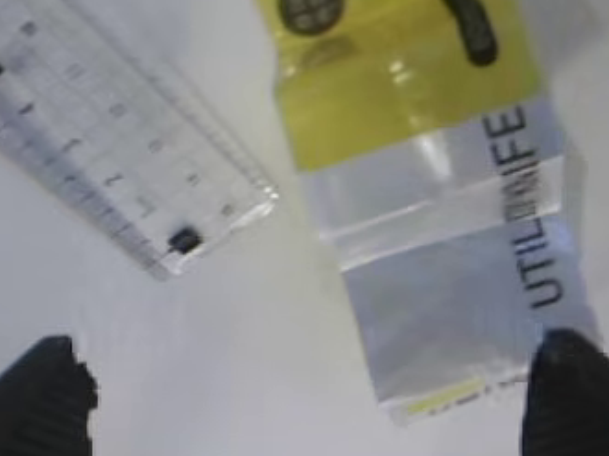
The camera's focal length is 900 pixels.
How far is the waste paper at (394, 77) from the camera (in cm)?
13.7
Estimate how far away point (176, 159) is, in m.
0.17
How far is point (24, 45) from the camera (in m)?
0.15
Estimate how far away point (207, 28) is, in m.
0.16
